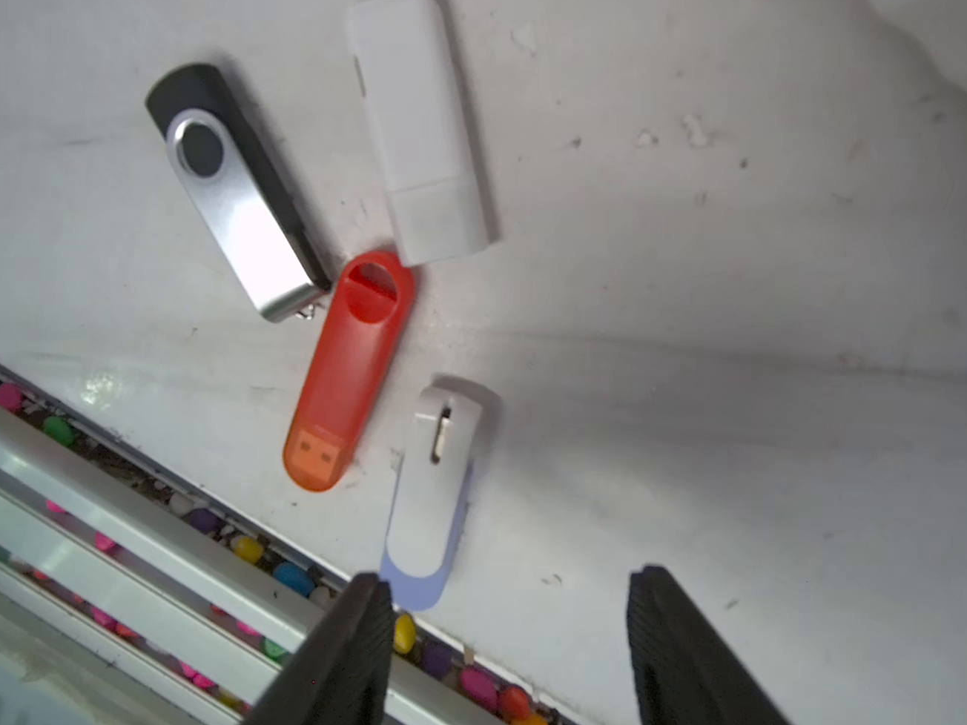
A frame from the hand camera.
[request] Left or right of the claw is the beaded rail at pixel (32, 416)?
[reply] left
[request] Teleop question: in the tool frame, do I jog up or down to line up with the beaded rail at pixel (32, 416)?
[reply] down
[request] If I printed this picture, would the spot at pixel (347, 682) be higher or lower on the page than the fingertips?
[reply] lower
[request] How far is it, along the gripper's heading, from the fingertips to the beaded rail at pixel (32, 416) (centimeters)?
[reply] 7.8
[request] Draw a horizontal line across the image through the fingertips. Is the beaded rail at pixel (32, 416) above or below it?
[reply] above
